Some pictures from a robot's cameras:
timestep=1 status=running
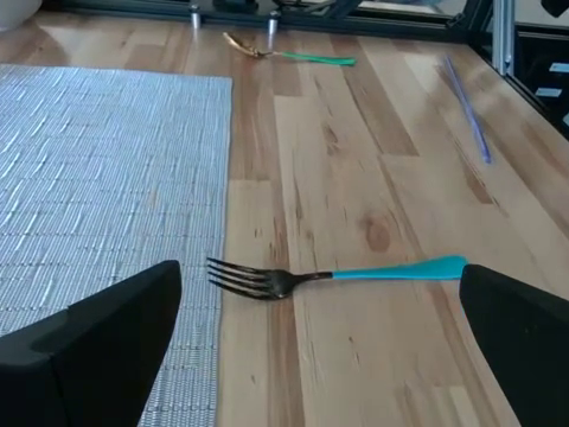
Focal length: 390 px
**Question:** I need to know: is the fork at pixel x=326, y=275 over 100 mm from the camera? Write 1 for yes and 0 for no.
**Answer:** 1

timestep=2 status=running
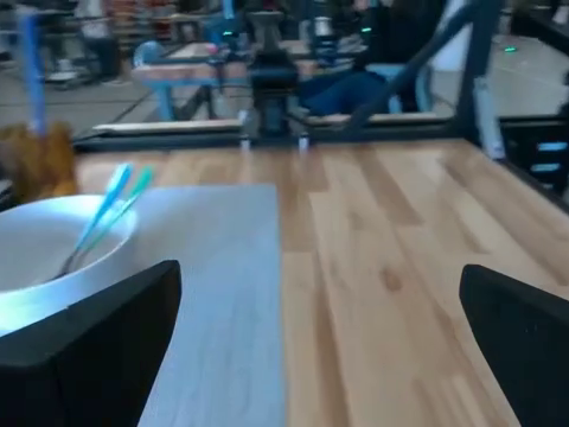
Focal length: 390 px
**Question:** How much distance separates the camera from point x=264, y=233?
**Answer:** 459 mm

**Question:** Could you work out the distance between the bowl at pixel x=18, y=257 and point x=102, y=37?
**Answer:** 4305 mm

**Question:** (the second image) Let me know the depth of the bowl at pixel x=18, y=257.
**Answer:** 400 mm

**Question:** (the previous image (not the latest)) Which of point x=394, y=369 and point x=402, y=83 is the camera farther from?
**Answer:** point x=402, y=83

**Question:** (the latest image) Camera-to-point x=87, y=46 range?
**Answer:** 3981 mm

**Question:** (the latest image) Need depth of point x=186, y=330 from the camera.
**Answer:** 326 mm

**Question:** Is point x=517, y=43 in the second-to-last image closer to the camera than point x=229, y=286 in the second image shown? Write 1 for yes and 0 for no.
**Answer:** 0

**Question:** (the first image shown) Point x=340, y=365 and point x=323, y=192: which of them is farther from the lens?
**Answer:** point x=323, y=192

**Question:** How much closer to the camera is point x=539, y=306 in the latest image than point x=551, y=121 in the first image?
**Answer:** 367 mm

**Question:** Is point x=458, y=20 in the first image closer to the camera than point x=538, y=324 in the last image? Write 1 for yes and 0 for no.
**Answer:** 0

